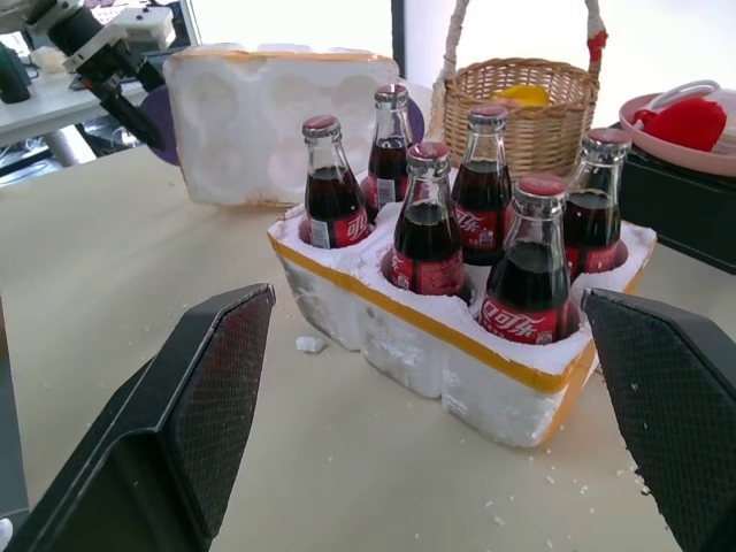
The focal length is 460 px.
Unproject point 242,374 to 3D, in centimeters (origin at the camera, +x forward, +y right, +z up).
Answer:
(8.1, -2.2, -1.8)

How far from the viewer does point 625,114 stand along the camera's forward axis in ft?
1.62

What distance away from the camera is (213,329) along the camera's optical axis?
0.07 m

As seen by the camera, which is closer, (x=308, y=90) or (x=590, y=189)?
(x=590, y=189)

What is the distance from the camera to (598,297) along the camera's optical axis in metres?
0.10

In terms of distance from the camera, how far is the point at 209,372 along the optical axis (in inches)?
2.67

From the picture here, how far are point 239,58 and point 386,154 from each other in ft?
0.67

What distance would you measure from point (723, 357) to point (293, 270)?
0.32 m

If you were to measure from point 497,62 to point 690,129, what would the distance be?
30.6cm

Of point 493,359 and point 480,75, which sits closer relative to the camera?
point 493,359

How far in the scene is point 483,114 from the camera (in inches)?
12.06

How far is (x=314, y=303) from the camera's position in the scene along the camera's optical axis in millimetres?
375

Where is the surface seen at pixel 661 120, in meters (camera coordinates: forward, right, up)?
(0.451, 0.301, 0.156)

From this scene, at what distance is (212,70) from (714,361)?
1.645 feet

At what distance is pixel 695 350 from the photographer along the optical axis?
68 mm

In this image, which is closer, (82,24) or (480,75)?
(82,24)

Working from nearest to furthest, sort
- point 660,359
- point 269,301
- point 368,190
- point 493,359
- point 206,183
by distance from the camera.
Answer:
point 660,359 → point 269,301 → point 493,359 → point 368,190 → point 206,183

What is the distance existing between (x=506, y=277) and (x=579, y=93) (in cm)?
48.5

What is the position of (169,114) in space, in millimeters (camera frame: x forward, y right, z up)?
(502, -215, 180)

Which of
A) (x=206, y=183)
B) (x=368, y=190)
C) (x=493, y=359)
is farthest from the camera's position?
(x=206, y=183)

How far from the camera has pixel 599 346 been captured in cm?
9.7

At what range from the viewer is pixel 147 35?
1.474 ft

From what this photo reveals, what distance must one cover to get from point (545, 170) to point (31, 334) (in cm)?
62.6
